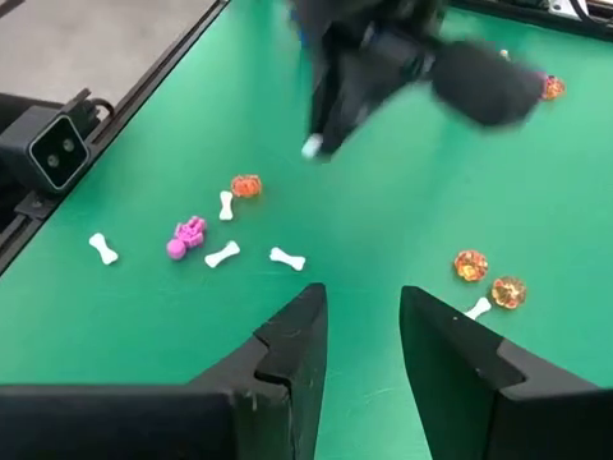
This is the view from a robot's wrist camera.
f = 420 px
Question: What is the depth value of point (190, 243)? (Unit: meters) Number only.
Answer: 0.304

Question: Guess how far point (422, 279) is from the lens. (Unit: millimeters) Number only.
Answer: 302

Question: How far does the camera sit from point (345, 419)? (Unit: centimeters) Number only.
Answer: 24.4

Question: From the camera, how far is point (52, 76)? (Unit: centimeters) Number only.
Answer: 171.0

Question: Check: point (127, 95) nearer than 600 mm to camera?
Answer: Yes

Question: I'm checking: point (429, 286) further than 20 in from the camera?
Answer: No

